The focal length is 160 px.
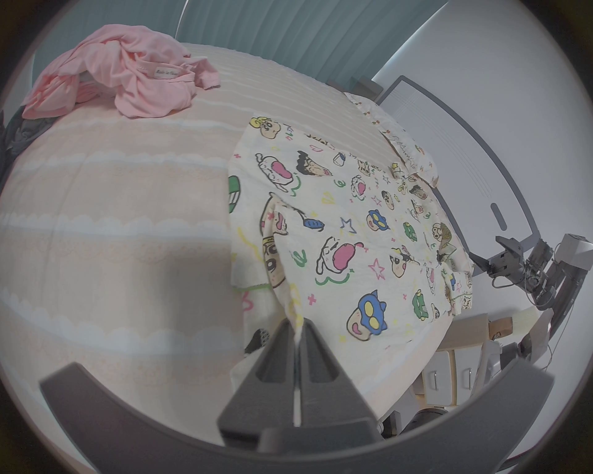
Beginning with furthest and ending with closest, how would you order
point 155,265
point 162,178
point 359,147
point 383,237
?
point 359,147, point 383,237, point 162,178, point 155,265

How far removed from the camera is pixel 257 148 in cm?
17.3

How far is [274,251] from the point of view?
0.11 m

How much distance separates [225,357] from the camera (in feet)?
0.26

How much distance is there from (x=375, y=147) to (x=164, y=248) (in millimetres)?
607

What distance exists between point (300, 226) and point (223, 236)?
0.06 metres

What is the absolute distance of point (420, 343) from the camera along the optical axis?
163mm

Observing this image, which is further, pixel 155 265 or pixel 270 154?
pixel 270 154

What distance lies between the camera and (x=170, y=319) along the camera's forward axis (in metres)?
0.08

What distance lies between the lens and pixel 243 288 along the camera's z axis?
103 millimetres

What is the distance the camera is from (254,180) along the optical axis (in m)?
0.15

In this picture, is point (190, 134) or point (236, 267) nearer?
point (236, 267)

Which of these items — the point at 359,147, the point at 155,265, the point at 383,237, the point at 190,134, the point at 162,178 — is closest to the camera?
the point at 155,265

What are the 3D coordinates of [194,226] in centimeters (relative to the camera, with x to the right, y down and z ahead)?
(-7.7, -0.8, 10.9)

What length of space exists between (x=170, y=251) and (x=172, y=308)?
0.04 meters

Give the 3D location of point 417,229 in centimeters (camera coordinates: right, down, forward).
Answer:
(27.2, -1.7, 30.7)

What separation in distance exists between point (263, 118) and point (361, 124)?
0.59 m

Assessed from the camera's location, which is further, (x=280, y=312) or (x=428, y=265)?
(x=428, y=265)

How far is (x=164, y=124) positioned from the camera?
135 millimetres

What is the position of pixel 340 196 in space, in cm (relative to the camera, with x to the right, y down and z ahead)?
(5.9, -5.4, 20.6)

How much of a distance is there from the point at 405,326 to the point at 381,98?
5.345 ft

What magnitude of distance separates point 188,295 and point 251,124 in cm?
20.8

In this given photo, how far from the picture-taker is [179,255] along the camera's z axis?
0.10 meters
